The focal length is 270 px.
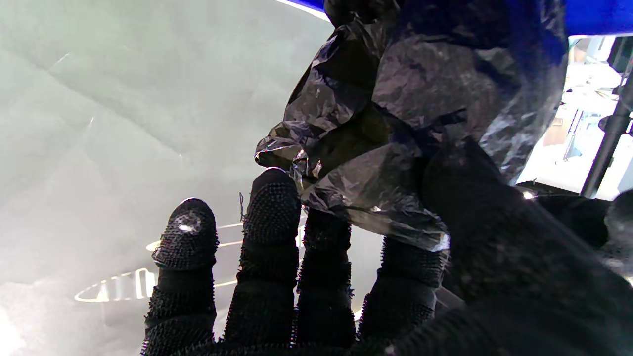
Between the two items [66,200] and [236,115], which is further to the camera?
[236,115]

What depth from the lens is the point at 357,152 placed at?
9.8 cm

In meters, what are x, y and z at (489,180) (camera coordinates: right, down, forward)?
(0.046, 0.000, 0.069)

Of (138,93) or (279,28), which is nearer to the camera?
(138,93)

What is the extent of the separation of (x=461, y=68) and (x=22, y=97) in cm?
46.9

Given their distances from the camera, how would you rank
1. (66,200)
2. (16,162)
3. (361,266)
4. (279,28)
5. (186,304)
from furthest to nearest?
1. (361,266)
2. (279,28)
3. (66,200)
4. (16,162)
5. (186,304)

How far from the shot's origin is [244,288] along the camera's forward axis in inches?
3.77

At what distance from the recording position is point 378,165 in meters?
0.09

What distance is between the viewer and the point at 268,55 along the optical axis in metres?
0.53

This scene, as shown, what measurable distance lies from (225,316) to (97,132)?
0.42 meters

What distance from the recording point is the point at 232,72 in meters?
0.49

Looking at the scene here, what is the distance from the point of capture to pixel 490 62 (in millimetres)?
92

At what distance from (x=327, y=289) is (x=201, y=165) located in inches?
17.53

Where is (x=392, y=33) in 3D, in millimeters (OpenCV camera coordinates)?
(30, -54, 98)

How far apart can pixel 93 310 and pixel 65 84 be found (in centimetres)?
35.4

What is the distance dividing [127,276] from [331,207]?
50.7 centimetres

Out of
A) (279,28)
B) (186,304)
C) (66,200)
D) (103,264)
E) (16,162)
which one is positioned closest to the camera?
(186,304)

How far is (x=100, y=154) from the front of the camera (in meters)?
0.39

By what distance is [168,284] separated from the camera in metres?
0.10

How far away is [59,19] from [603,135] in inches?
48.23

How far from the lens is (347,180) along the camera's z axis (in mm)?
98

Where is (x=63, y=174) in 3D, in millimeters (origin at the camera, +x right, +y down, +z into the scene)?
(-342, -10, 369)
